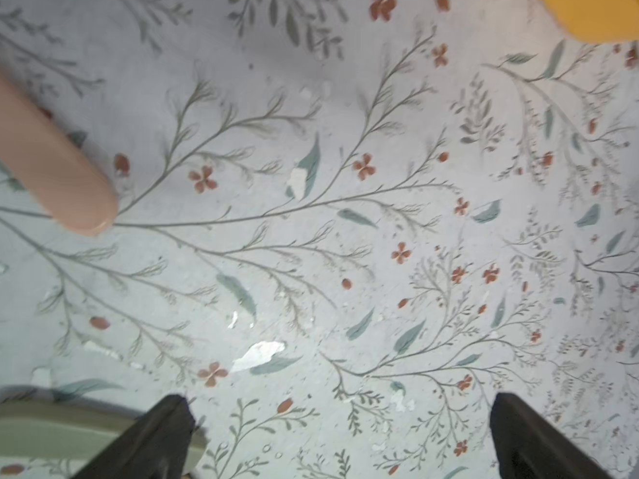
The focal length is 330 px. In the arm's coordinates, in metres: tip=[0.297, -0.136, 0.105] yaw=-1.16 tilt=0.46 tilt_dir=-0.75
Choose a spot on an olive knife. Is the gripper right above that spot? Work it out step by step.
Olive knife: at (57, 436)
Spot straight below the gripper: (275, 276)
Gap right in the image ≈ -0.108 m
Gap up in the image ≈ -0.057 m
Image right, in the arm's axes = (cos(yaw), sin(yaw)) = (cos(-1.16), sin(-1.16)) = (0.399, -0.917)
Image up, in the arm's axes = (-sin(yaw), cos(yaw)) = (0.917, 0.399)
Move = gap right · image right + gap up · image up = -0.108 · (0.399, -0.917) + (-0.057) · (0.917, 0.399) = (-0.095, 0.076) m
Target = tip + move = (0.297, -0.136) + (-0.095, 0.076) = (0.202, -0.060) m
Length of the move = √((-0.095)² + 0.076²) = 0.122 m
Lined up (within 0.02 m)? 0.122 ≥ 0.02, so no
